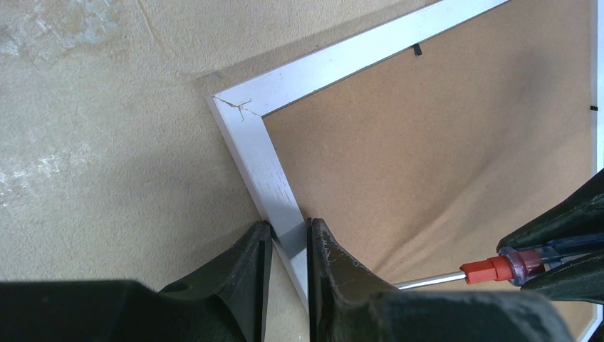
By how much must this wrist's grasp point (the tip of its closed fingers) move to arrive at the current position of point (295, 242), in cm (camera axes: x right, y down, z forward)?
(0.2, 0.8, 0.1)

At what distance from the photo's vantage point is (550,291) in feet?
0.49

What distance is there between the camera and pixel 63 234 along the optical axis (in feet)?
0.37

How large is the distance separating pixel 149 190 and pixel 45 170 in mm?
34

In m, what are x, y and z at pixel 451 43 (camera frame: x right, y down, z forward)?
(0.087, -0.078, 0.181)

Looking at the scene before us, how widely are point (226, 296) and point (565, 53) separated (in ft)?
1.07

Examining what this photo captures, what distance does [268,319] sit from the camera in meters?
0.16

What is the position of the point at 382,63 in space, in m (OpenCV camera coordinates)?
(0.039, -0.057, 0.158)

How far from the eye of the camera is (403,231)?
185 millimetres

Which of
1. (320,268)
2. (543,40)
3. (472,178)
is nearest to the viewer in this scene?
(320,268)

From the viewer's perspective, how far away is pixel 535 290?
15.0cm

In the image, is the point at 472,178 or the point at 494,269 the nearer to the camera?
the point at 494,269

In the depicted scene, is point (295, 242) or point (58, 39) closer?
point (58, 39)

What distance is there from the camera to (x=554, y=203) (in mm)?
284

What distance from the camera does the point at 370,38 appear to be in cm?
15.2

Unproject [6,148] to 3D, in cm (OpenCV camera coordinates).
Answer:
(-10.0, -0.8, 10.1)

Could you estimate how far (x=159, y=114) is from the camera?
121mm

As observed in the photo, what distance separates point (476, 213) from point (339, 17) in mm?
167

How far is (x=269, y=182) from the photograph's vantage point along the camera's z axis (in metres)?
0.14

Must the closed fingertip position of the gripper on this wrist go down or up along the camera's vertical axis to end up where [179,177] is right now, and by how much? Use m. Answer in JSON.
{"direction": "up", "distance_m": 0.023}

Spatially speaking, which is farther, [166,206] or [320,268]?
[166,206]

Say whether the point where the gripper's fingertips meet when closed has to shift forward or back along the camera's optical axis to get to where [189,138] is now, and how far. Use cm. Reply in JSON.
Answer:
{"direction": "back", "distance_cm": 2.0}

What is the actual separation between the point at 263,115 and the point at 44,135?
7.8 cm

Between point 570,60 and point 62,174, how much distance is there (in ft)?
1.19

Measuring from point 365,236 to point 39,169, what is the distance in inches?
5.75

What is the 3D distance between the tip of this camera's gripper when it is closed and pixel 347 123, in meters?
0.06

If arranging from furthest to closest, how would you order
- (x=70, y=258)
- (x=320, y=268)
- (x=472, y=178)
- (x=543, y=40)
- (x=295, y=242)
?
1. (x=543, y=40)
2. (x=472, y=178)
3. (x=295, y=242)
4. (x=70, y=258)
5. (x=320, y=268)
